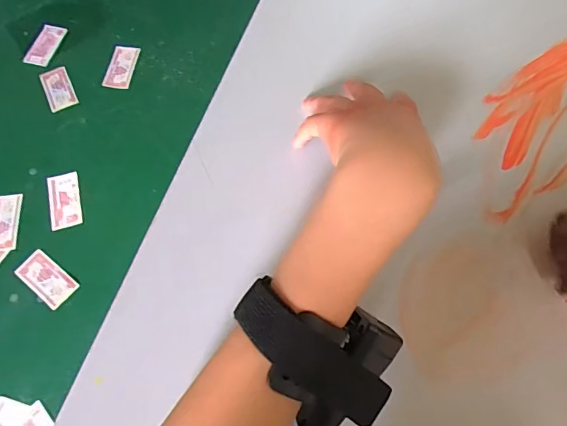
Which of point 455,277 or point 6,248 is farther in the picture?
point 6,248

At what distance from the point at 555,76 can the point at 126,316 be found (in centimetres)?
37.2

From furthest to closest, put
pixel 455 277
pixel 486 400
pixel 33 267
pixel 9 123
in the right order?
pixel 9 123
pixel 33 267
pixel 455 277
pixel 486 400

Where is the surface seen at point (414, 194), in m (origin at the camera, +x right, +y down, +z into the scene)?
(0.062, -0.009, 0.201)

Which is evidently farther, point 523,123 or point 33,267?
point 33,267

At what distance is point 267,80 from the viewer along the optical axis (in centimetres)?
35.3

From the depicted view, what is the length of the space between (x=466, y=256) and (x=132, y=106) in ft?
3.648

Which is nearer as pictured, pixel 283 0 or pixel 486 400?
pixel 486 400

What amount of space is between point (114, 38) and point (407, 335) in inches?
50.89

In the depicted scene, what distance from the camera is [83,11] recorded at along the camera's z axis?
4.211 feet

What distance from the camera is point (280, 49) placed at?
0.363 metres

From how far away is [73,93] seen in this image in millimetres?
1205

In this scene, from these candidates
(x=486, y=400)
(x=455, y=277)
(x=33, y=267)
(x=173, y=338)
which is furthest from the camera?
(x=33, y=267)

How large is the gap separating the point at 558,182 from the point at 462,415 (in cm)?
17.8

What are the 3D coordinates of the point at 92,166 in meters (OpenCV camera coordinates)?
(-0.508, -0.124, 1.140)

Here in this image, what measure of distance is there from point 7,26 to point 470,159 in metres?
1.448

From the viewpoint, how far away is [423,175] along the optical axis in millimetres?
203

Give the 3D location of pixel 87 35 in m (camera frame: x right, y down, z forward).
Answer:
(-0.577, -0.523, 1.261)

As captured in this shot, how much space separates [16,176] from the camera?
44.51 inches

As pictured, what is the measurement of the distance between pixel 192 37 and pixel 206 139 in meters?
1.043

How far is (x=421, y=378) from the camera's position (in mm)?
265

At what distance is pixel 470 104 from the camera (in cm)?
33.7

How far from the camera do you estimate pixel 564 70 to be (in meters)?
0.343
